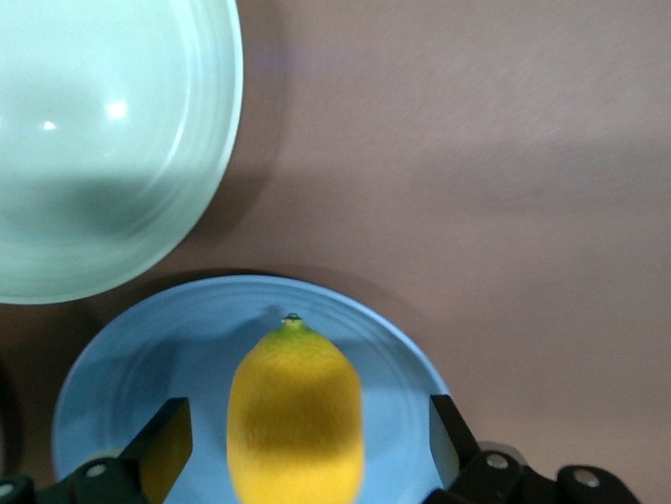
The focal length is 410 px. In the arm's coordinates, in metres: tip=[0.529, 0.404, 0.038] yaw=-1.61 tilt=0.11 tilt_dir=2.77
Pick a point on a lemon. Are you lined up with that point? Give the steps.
Lemon: pixel (295, 427)
Going straight down, the gripper lands at: (311, 401)
Gap right in the image ≈ -0.005 m
Gap up in the image ≈ -0.002 m
Image right, in the arm's axes = (cos(yaw), sin(yaw)) = (cos(-1.61), sin(-1.61)) = (-0.039, -0.999)
Image up, in the arm's axes = (-sin(yaw), cos(yaw)) = (0.999, -0.039)
Move = gap right × image right + gap up × image up = -0.005 × (-0.039, -0.999) + (-0.002) × (0.999, -0.039) = (-0.002, 0.005) m
New position = tip + move = (0.529, 0.404) + (-0.002, 0.005) = (0.527, 0.409) m
Length of the move = √((-0.002)² + 0.005²) = 0.005 m
Lined up (within 0.02 m)? 0.005 < 0.02, so yes
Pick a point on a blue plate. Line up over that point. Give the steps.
Blue plate: pixel (180, 343)
Going straight down, the gripper lands at: (311, 401)
Gap right in the image ≈ -0.067 m
Gap up in the image ≈ 0.008 m
Image right, in the arm's axes = (cos(yaw), sin(yaw)) = (cos(-1.61), sin(-1.61)) = (-0.039, -0.999)
Image up, in the arm's axes = (-sin(yaw), cos(yaw)) = (0.999, -0.039)
Move = gap right × image right + gap up × image up = -0.067 × (-0.039, -0.999) + 0.008 × (0.999, -0.039) = (0.011, 0.067) m
New position = tip + move = (0.529, 0.404) + (0.011, 0.067) = (0.540, 0.471) m
Length of the move = √(0.011² + 0.067²) = 0.068 m
Already lined up (within 0.02 m)? 0.068 ≥ 0.02, so no
